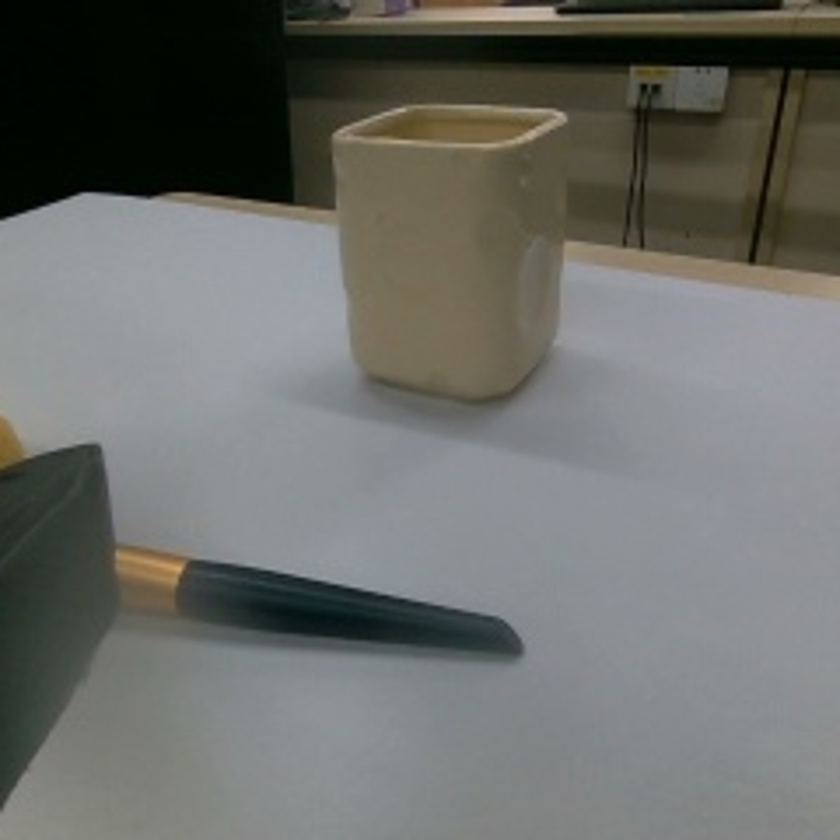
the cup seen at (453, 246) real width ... 9.4 cm.
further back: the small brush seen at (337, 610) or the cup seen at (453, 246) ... The cup.
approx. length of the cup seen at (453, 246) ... 13.5 cm.
